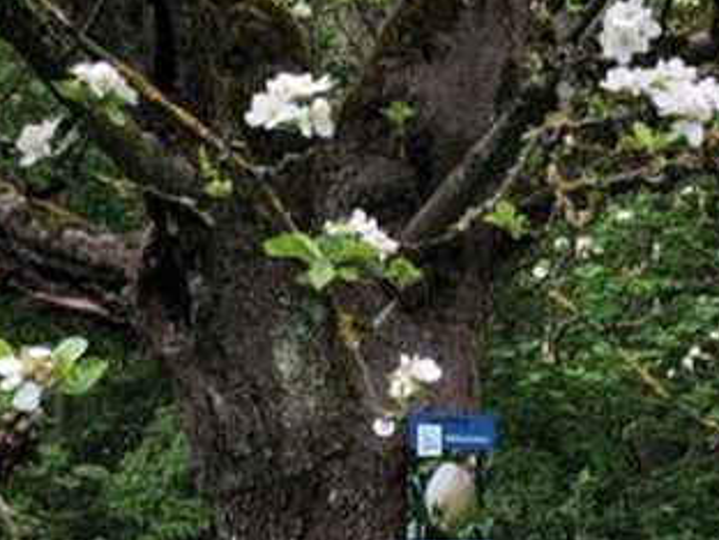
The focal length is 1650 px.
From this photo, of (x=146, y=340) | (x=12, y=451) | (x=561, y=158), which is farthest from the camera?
(x=146, y=340)

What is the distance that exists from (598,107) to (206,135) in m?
1.25

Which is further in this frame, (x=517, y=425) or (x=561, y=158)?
(x=517, y=425)

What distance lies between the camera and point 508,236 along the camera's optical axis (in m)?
4.08

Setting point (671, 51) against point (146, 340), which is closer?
point (671, 51)

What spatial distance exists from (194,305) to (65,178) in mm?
654

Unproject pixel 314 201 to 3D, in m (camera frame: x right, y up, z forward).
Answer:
(-0.11, 0.16, 3.90)

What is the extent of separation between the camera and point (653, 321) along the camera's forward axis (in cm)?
864

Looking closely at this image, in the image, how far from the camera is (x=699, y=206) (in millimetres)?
8224

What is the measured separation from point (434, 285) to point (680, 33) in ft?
3.03

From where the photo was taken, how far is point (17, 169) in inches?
206

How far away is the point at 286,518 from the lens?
3786mm

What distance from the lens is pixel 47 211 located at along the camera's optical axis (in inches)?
173

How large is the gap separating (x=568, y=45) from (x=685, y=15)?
74.4 inches

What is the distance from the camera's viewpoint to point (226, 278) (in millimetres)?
3766

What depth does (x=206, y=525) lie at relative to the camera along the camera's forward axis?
9.86m

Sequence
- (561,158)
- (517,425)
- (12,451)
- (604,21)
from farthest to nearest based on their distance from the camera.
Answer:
(517,425), (561,158), (604,21), (12,451)

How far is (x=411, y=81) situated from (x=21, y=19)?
1129 mm

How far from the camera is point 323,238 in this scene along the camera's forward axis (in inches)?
96.8

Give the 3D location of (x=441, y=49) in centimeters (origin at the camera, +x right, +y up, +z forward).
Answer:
(20, 54, 406)

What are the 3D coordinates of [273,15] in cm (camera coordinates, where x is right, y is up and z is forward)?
(-22, 65, 418)

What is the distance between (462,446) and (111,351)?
680 centimetres

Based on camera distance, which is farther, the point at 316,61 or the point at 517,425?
the point at 517,425
